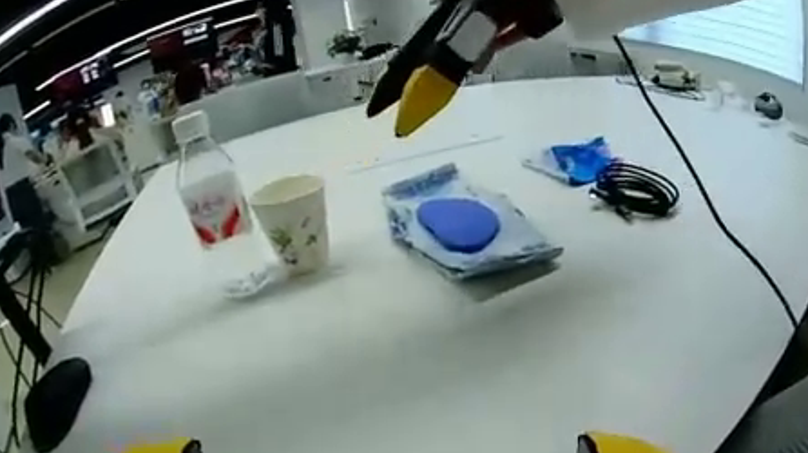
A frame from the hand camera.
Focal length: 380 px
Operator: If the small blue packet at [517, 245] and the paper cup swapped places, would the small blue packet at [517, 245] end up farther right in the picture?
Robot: no
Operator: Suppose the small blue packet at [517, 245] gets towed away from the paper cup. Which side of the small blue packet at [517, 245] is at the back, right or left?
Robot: left
